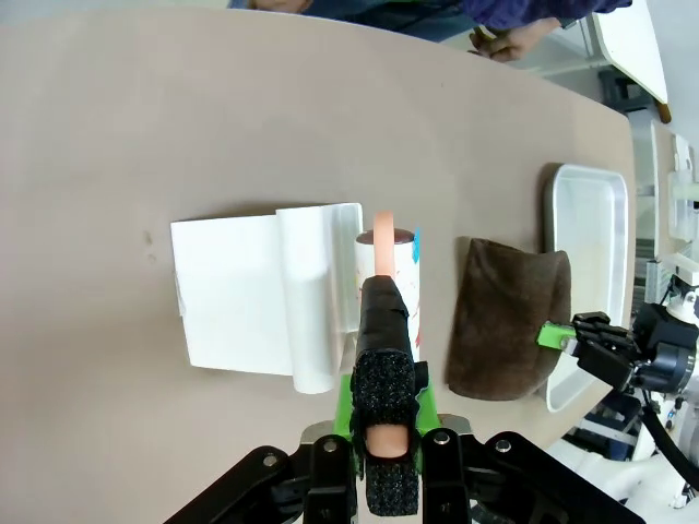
the stand at pixel (252, 296) distance from viewpoint	0.238 meters
the roller at pixel (395, 257) range from camera	0.221 meters
pixel (577, 463) distance from viewpoint	0.678 meters
depth to pixel (304, 94)	0.289 meters
